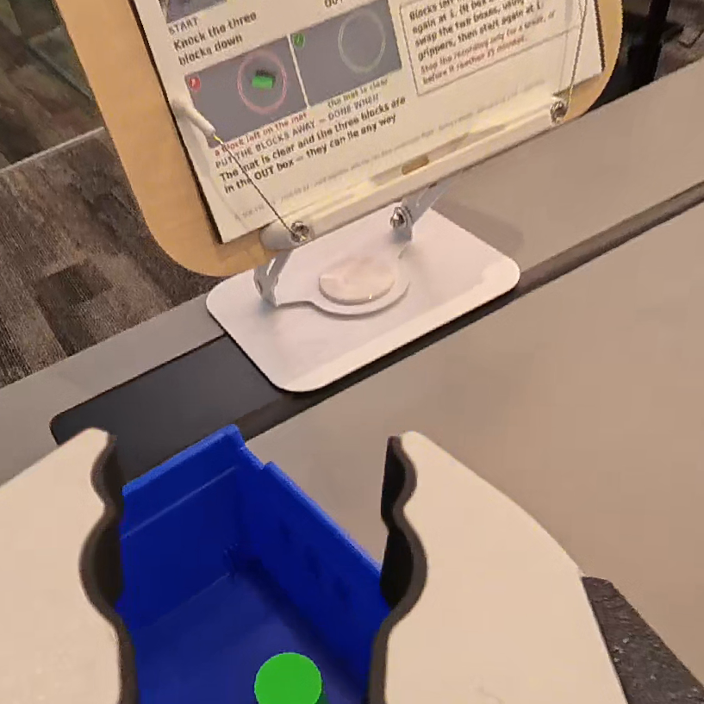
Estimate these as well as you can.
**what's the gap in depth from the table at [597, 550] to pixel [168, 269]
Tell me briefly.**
Along the optical axis, pixel [168, 269] is offset behind the table at [597, 550] by 1.574 m.

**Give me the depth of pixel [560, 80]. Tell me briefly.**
In camera coordinates, pixel [560, 80] has a depth of 0.505 m.

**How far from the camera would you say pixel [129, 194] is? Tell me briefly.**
Relative to the camera, pixel [129, 194] sits at a depth of 2.329 m.

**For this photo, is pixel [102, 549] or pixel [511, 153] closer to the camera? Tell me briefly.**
The nearer to the camera, of pixel [102, 549] and pixel [511, 153], is pixel [102, 549].

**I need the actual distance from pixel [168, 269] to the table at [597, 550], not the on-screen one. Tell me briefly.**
The 3D distance between pixel [168, 269] and the table at [597, 550] comes to 1.743 m.

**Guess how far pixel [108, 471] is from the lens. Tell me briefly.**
The distance from the camera to pixel [108, 471] is 0.111 m.

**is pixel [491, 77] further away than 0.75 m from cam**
No.

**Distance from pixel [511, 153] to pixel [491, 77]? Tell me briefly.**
The estimated distance from pixel [511, 153] to pixel [491, 77] is 0.278 m.

